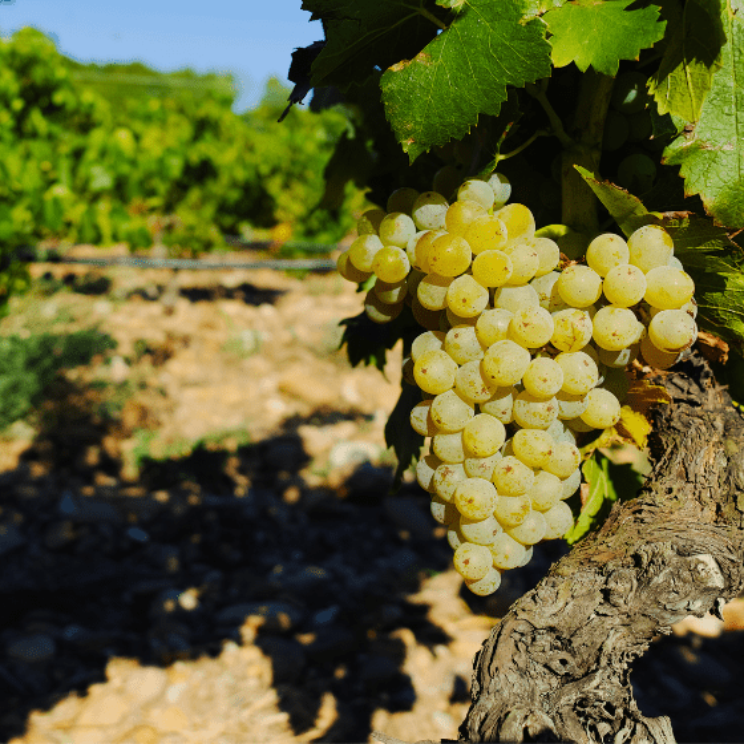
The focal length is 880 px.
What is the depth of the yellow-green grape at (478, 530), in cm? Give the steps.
Edge pixels: (459, 530), (502, 530)
Actual size ≈ 1.8 cm
Apparent size = 502 − 459 = 43 px
Distance = focal length × actual size / apparent size = 880 × 1.8 / 43 = 36.8 cm
